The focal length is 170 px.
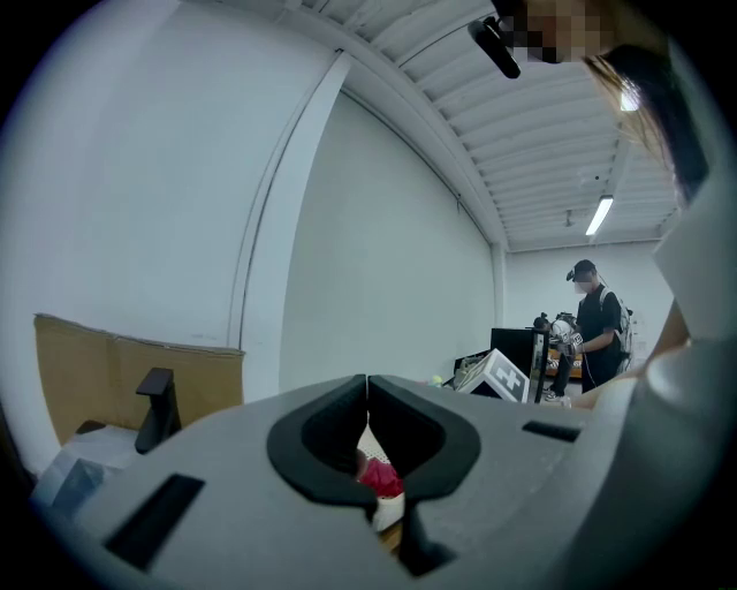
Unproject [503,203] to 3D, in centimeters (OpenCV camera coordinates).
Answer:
(243.8, -160.1, 245.8)

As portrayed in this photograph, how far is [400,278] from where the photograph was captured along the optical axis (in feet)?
3.569

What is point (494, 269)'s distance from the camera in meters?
3.207

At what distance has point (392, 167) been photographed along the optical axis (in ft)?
3.645

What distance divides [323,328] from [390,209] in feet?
2.804

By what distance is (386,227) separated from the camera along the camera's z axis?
102.0cm

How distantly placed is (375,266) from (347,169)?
568 mm

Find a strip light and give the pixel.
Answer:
(598, 214)

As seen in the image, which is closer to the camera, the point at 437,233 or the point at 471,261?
the point at 437,233

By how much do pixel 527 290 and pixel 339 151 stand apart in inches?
189.22

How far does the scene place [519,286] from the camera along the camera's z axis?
11.314 ft

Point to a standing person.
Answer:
(598, 323)

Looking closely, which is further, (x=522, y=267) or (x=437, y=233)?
(x=522, y=267)

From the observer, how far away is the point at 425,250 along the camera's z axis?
132.6 centimetres

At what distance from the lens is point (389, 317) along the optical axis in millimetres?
1003

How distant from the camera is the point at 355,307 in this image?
83.9 cm

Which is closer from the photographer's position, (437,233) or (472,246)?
(437,233)

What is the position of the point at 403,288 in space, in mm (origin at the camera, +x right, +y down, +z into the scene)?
(227, -21, 1109)

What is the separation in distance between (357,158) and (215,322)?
1084 mm
